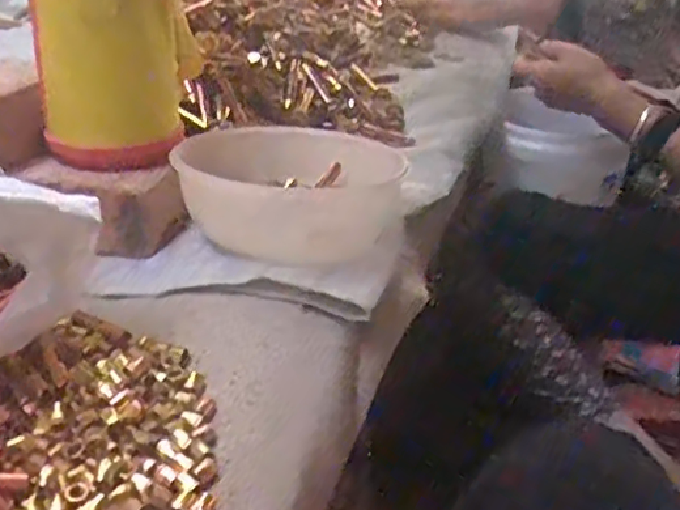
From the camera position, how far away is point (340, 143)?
540 millimetres

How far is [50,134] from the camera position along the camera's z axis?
1.624 ft

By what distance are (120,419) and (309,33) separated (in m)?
0.61

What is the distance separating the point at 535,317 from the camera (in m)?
0.82

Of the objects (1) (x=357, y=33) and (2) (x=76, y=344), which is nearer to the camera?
(2) (x=76, y=344)

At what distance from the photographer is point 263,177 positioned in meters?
0.56

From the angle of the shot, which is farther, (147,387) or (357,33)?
(357,33)

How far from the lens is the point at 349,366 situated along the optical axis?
43.3cm

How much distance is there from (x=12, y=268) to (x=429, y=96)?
0.52 metres

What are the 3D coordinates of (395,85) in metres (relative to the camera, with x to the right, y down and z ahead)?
(0.060, -0.184, 0.798)

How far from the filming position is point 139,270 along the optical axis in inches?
18.93

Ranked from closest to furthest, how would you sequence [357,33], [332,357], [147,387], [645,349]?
[147,387], [332,357], [645,349], [357,33]

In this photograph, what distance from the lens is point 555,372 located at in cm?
86.4

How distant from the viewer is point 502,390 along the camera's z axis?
829 mm

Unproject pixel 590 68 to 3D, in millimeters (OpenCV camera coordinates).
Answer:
(263, -196, 770)

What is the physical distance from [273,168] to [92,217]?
19.9 cm

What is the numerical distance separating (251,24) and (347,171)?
0.20m

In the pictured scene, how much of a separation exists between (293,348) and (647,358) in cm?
54.3

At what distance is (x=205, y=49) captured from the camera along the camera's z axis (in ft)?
2.00

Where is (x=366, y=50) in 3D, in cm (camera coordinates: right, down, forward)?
(3.2, -24.5, 88.3)

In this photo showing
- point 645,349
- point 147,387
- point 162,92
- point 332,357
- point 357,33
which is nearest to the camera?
point 147,387

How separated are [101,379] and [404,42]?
67.7cm

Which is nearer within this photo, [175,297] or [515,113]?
[175,297]
